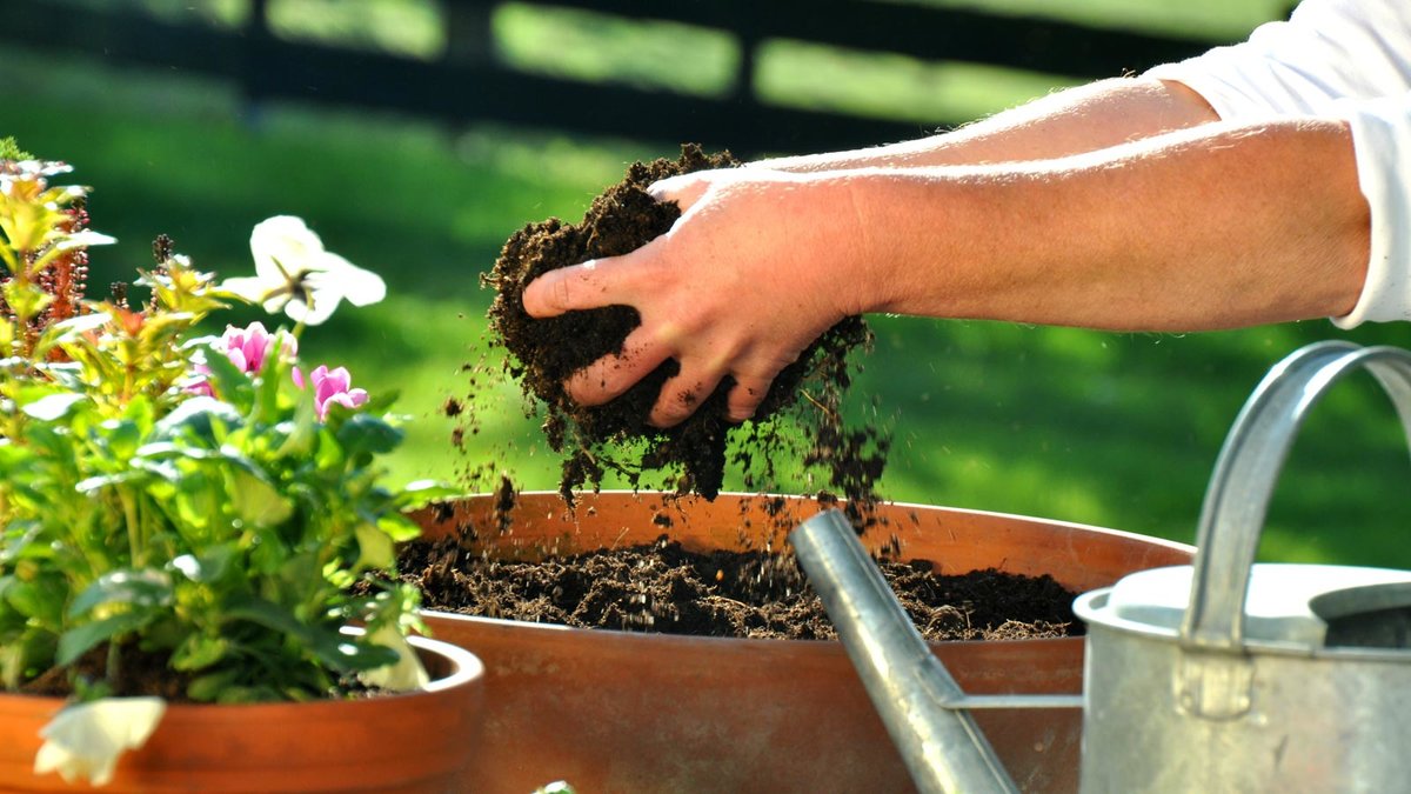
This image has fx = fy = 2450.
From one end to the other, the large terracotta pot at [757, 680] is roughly 1.3 feet.
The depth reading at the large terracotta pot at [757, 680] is 4.2 feet.
